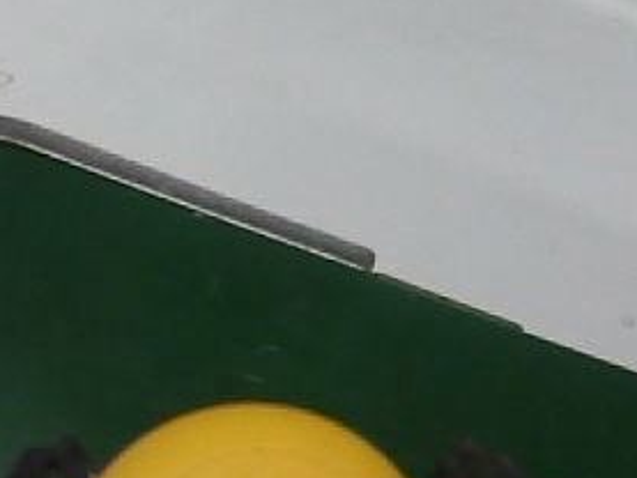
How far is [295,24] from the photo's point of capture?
31.8 cm

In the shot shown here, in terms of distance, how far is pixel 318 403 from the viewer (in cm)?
20.3

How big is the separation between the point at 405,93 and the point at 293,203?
50 millimetres

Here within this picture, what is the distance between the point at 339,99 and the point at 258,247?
11.1 cm

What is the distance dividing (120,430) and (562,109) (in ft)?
0.627

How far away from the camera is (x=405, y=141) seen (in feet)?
1.031

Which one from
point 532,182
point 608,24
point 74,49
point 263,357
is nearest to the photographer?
point 263,357

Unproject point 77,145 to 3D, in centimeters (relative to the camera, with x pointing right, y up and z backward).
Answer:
(-4.5, 1.7, -20.8)

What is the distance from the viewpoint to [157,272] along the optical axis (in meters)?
0.203

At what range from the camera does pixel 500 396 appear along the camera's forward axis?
0.214 m

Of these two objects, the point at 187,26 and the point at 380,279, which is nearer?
the point at 380,279

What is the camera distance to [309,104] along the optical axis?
31.0 cm

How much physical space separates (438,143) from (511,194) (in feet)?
0.082

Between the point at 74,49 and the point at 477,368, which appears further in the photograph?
the point at 74,49

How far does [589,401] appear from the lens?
22.0cm

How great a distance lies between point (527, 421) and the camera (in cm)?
21.4

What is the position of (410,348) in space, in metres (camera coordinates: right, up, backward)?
(0.017, -0.021, -0.212)

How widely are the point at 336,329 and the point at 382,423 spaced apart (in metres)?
0.019

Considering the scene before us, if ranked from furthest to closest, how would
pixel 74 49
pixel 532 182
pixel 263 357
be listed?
pixel 532 182 → pixel 74 49 → pixel 263 357

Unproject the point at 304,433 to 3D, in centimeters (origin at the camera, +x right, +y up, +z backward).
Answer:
(-0.1, -1.9, -11.2)

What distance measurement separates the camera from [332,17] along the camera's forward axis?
1.057 feet

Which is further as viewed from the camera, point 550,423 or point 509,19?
point 509,19

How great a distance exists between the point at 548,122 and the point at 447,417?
14.5 cm
